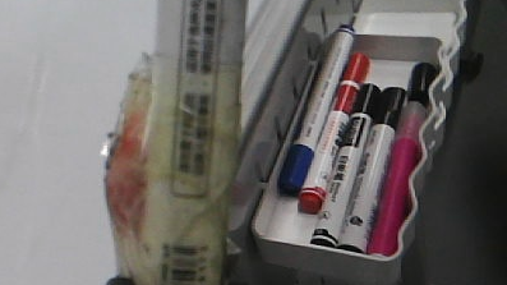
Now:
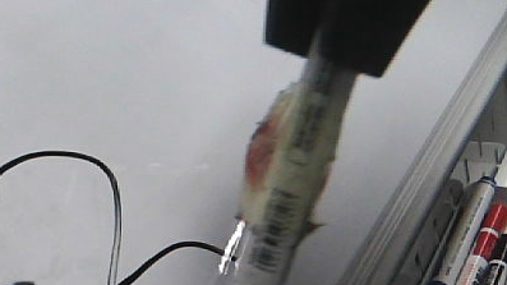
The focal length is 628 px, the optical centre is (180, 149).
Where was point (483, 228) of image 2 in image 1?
[343, 81]
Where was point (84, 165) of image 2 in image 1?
out of view
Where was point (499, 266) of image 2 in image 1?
[361, 119]
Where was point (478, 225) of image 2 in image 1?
[338, 79]
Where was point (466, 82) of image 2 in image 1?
out of view
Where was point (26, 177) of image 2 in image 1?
out of view
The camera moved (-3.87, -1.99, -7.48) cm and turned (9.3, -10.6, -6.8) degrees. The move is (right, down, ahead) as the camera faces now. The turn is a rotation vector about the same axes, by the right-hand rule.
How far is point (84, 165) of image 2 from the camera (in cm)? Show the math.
In image 1: out of view, so can't triangulate
Depth by eye ≈ 25.9 cm
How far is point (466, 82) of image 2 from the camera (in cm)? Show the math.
In image 1: out of view, so can't triangulate
Depth by eye ≈ 39.2 cm
